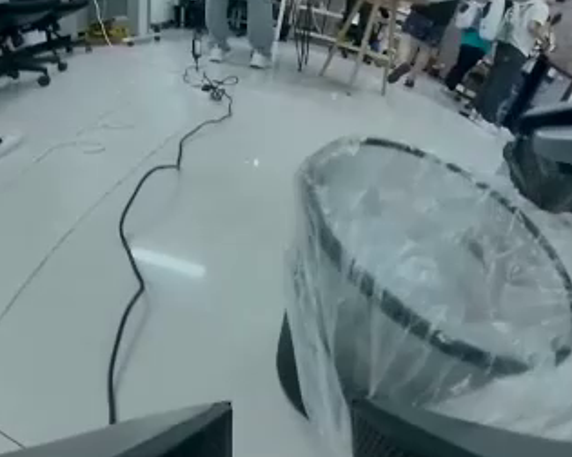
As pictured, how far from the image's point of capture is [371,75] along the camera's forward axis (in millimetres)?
2697

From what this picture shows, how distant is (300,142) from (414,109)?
55.75 inches

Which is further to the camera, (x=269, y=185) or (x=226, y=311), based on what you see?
(x=269, y=185)

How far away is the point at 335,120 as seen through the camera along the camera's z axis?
117.0cm

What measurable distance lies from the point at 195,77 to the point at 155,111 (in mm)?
579

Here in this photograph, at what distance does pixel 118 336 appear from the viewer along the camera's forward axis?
31.0 centimetres

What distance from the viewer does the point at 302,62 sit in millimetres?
2258

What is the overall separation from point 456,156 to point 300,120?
0.807m

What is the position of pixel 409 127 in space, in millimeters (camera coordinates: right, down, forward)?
(654, -562, 1392)

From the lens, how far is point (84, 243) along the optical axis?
17.25 inches

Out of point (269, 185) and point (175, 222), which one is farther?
point (269, 185)

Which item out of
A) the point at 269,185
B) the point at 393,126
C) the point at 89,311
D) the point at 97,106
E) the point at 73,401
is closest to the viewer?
the point at 73,401

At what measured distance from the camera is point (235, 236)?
0.513 m

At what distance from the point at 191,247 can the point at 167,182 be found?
0.730ft

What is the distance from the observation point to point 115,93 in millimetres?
1071

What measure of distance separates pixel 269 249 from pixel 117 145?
22.20 inches

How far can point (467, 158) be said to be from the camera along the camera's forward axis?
1283mm

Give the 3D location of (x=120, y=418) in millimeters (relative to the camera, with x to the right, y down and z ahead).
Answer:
(-202, 216, 251)

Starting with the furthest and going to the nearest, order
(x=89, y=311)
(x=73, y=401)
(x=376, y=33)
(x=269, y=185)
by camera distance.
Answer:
(x=376, y=33) > (x=269, y=185) > (x=89, y=311) > (x=73, y=401)

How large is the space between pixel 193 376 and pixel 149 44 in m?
2.960

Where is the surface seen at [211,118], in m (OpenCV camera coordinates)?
(-0.259, -0.387, 0.940)

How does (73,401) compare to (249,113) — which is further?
(249,113)

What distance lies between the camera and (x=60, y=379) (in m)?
0.265
